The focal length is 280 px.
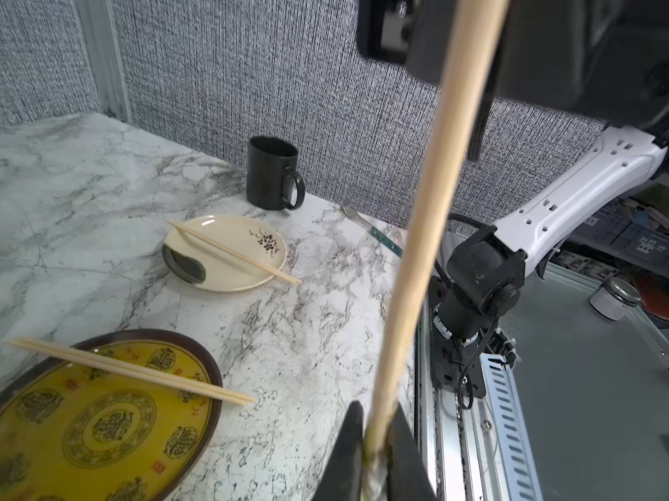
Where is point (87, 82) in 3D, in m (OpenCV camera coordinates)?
(-0.475, -0.308, 0.619)

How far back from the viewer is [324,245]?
478 mm

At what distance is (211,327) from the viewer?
322mm

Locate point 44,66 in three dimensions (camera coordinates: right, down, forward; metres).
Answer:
(-0.489, -0.294, 0.552)

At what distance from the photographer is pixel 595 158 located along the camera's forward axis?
289 millimetres

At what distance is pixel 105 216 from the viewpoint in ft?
1.345

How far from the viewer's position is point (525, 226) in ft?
0.982

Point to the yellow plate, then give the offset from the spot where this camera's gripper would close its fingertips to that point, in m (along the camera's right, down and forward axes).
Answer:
[89, 416], offset (-0.200, 0.069, 0.147)

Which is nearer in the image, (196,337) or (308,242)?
(196,337)

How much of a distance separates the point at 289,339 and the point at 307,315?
0.041 meters

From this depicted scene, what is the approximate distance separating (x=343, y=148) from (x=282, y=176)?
191mm

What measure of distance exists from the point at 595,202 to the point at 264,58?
585 millimetres

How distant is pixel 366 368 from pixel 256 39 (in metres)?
0.573

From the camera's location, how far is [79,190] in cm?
43.5

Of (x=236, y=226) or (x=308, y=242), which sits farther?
(x=308, y=242)

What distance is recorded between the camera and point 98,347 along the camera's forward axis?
10.65 inches

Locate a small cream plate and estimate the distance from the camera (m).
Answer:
(223, 258), 0.396 m

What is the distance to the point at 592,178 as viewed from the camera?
28.1cm

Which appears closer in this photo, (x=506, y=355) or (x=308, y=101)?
(x=506, y=355)
